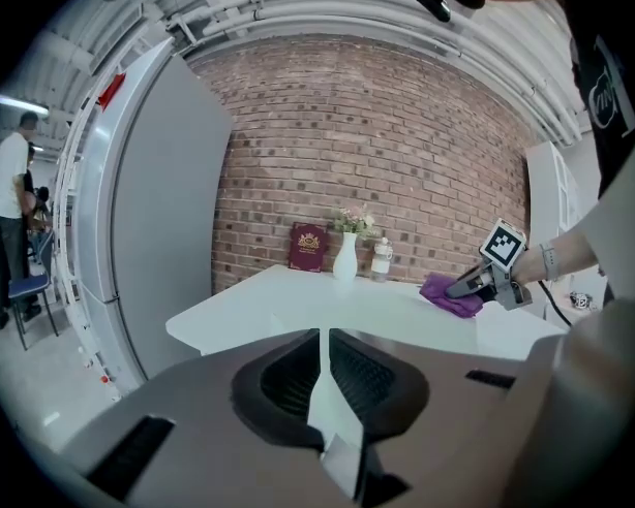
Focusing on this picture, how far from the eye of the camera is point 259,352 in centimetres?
6.6

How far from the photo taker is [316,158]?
71.1cm

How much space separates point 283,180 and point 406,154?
66.2cm

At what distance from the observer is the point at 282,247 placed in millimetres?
777

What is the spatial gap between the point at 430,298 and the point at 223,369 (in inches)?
15.94

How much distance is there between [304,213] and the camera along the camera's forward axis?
75.0 centimetres

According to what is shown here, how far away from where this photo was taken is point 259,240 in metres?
0.78

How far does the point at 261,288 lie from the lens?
0.45 meters

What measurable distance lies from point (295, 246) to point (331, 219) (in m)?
0.22

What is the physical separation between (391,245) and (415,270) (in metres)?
0.20

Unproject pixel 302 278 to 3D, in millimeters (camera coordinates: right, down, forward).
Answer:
(-60, 98, 621)

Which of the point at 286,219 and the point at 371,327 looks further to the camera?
the point at 286,219

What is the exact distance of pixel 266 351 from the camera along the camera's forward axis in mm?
68

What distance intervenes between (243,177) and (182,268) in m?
0.54

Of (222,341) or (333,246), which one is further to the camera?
(333,246)

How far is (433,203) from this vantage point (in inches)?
27.38

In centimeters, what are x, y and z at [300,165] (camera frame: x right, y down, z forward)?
(-8.7, -44.4, 72.1)

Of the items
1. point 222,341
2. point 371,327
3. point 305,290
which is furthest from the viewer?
point 305,290

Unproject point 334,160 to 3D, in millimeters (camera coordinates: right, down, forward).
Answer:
(83, -467, 707)

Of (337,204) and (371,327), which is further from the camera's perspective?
(337,204)

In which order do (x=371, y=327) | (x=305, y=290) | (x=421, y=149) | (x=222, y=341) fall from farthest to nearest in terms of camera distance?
1. (x=421, y=149)
2. (x=305, y=290)
3. (x=371, y=327)
4. (x=222, y=341)

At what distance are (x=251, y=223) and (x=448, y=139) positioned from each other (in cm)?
124.2

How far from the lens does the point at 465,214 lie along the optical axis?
68.4 cm
